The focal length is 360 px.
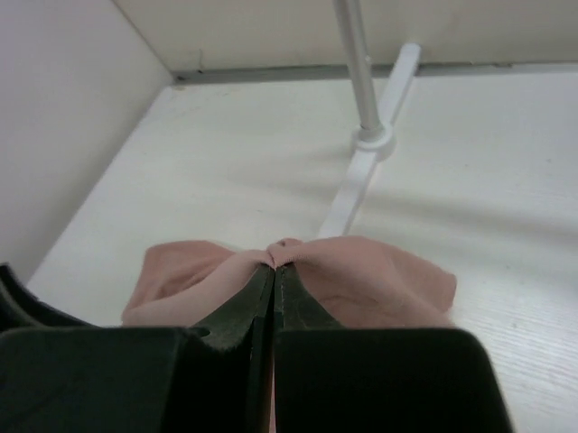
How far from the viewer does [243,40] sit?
2.210 feet

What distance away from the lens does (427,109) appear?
19.89 inches

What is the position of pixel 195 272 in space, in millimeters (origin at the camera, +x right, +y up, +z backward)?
(-124, -70, -463)

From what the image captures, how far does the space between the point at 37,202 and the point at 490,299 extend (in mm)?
750

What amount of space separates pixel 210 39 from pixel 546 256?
67.1cm

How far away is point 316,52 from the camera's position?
0.632 meters

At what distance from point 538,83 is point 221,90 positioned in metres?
0.541

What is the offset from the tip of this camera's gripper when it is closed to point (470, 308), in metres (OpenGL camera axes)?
(0.185, -0.069, -0.204)

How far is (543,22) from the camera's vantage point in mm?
454

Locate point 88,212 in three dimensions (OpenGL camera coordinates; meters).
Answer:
(-0.384, 0.013, -0.674)

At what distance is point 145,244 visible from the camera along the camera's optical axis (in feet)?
1.873

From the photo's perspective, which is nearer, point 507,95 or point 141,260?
point 507,95

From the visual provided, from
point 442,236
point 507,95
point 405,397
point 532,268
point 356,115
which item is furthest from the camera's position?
point 356,115

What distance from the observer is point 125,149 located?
2.435 ft

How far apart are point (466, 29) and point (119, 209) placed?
0.628 meters

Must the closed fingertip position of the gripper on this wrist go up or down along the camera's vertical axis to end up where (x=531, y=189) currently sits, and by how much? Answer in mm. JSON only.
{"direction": "up", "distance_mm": 52}

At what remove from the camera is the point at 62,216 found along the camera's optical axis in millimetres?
705

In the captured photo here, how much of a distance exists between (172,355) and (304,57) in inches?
27.21

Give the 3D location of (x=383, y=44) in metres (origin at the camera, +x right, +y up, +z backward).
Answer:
(0.148, 0.280, -0.568)

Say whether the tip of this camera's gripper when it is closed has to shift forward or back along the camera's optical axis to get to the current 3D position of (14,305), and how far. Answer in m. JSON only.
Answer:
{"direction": "forward", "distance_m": 0.079}

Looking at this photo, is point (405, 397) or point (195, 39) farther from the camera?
point (195, 39)

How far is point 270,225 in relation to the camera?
49.8 centimetres

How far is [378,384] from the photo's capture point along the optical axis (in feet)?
0.099

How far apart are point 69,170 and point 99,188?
0.225ft

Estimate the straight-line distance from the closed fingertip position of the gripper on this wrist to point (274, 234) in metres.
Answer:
0.338

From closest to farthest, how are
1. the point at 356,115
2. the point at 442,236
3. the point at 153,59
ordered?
the point at 442,236
the point at 356,115
the point at 153,59

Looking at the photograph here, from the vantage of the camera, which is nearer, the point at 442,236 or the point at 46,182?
the point at 442,236
